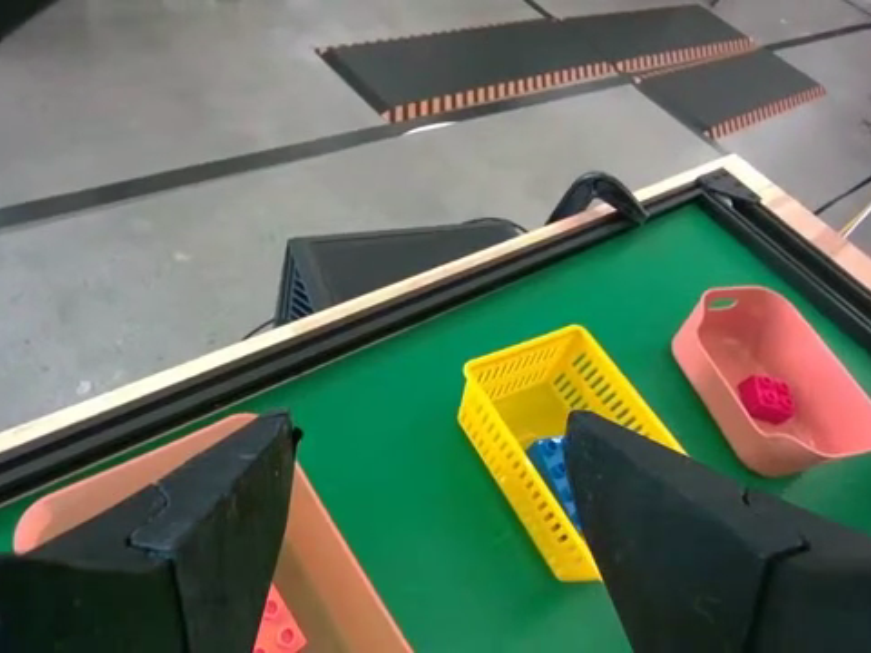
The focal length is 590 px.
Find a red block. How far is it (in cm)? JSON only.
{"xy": [766, 398], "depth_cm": 48.9}
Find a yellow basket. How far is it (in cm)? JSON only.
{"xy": [552, 374], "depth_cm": 46.0}
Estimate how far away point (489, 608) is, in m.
0.355
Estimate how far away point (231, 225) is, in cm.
174.5
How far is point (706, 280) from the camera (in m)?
0.606
